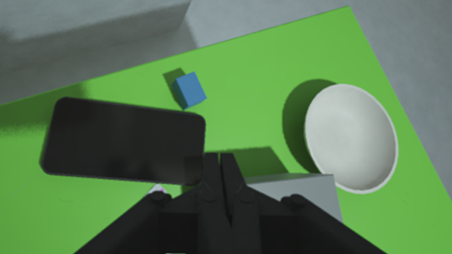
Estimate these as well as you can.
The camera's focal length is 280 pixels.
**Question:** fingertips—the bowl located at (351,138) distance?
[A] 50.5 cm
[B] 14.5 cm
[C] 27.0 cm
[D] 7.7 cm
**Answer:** C

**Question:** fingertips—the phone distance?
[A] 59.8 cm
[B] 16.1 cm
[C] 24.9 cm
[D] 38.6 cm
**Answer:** B

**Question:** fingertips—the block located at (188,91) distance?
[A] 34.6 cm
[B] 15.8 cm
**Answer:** B

